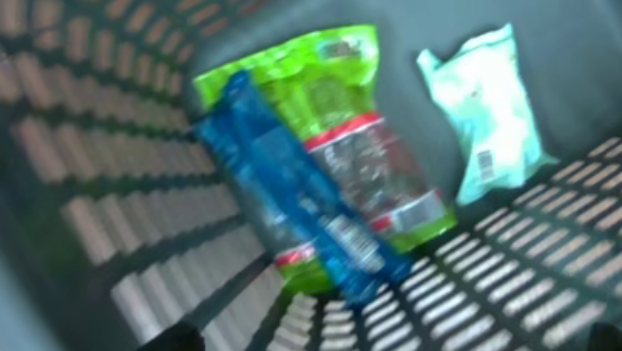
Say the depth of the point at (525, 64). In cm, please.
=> 39.7 cm.
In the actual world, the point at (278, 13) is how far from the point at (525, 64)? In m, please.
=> 0.206 m.
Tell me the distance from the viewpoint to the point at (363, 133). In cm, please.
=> 37.0 cm.
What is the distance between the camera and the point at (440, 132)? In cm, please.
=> 39.9 cm.
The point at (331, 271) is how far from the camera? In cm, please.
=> 35.4 cm.
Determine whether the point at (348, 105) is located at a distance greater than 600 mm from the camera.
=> No.
